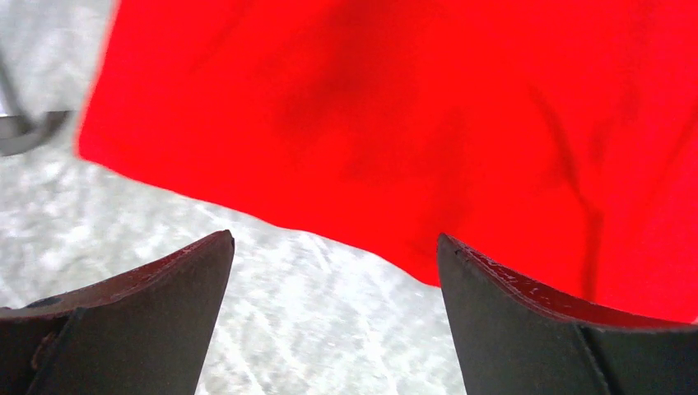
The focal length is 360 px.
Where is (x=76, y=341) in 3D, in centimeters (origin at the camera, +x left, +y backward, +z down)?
(5.0, -6.5, 2.6)

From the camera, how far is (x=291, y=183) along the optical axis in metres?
0.24

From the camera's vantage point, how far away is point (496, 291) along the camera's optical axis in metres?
0.09

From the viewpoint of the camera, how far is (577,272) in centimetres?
26.3

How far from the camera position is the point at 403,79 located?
216 mm

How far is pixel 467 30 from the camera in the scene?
0.21 meters

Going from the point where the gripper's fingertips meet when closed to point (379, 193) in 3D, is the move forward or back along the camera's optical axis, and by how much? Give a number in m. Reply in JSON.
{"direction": "forward", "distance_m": 0.092}

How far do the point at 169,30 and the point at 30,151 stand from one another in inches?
4.98

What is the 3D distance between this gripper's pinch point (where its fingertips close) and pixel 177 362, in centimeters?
7.1

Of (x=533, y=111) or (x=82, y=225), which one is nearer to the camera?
(x=533, y=111)

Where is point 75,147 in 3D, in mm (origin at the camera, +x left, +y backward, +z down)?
(178, -229, -34)

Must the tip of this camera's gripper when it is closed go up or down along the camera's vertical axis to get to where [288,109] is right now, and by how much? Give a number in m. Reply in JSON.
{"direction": "up", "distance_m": 0.074}

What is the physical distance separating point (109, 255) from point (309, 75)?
0.19 m

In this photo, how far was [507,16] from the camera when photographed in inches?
8.07

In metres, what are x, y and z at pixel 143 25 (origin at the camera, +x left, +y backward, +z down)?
(0.118, -0.203, -0.101)

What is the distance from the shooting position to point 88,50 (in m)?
0.21

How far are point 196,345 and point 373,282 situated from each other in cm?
16.6

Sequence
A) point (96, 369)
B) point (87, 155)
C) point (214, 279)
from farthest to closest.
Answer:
point (87, 155)
point (214, 279)
point (96, 369)

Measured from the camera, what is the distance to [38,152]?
23.0cm

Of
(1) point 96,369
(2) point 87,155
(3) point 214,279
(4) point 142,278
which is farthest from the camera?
(2) point 87,155

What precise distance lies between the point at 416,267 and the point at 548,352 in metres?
0.20

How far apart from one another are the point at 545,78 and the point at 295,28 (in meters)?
0.15

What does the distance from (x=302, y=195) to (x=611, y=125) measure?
205 millimetres

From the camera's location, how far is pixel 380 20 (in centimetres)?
20.5

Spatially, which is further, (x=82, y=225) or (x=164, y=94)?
(x=82, y=225)

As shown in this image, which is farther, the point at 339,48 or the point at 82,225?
the point at 82,225

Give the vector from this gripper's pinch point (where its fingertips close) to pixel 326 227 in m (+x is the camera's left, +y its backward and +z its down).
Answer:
(0.009, -0.100, 0.002)
